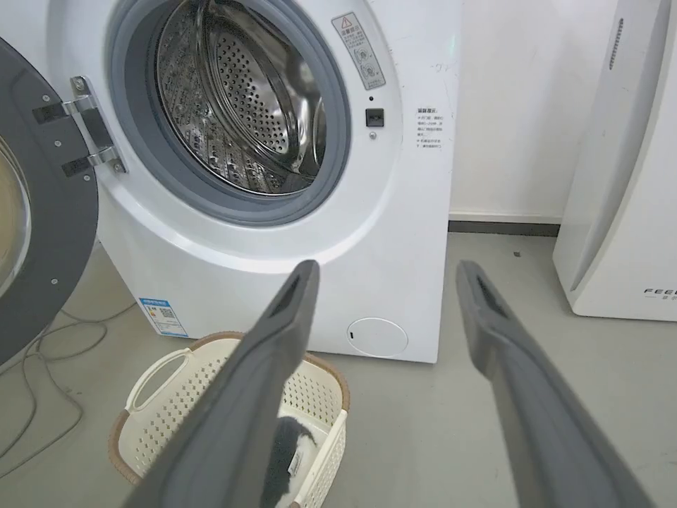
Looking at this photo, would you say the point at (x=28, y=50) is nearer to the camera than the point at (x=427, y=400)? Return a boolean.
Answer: True
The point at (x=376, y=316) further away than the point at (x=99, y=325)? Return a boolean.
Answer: False
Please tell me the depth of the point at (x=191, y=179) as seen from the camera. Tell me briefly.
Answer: The point at (x=191, y=179) sits about 59cm away.
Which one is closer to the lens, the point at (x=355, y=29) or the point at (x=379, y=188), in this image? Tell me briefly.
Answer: Looks like the point at (x=355, y=29).
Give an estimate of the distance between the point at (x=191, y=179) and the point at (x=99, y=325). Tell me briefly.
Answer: Straight line: 56cm.
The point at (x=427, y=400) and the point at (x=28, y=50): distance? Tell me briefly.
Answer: Approximately 79cm.
